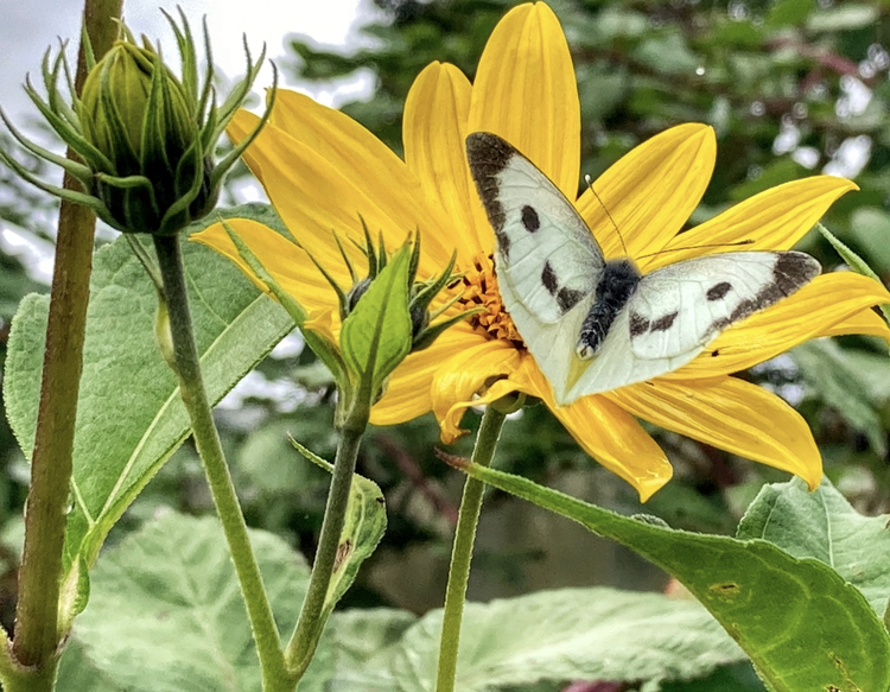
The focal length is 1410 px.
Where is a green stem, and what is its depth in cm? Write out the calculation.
Pixel: (328, 543)
Endpoints: (297, 678), (358, 405)
Size in the image = √((358 − 297)² + (678 − 405)²) = 280 px
True size ≈ 3.5 cm
Depth = focal length × true size ÷ size in the image = 1410 × 3.5 ÷ 280 = 17.6 cm
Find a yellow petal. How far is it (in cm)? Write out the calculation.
Pixel: (342, 197)
Endpoints: (228, 131), (451, 252)
Size in the image = √((451 − 228)² + (252 − 131)²) = 254 px
True size ≈ 4.0 cm
Depth = focal length × true size ÷ size in the image = 1410 × 4.0 ÷ 254 = 22.2 cm
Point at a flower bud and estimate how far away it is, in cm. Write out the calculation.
Pixel: (144, 143)
Endpoints: (115, 43), (170, 233)
Size in the image = √((170 − 115)² + (233 − 43)²) = 198 px
True size ≈ 2.4 cm
Depth = focal length × true size ÷ size in the image = 1410 × 2.4 ÷ 198 = 17.1 cm
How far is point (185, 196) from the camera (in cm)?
17.0
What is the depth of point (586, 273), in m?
0.23
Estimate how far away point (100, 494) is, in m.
0.21
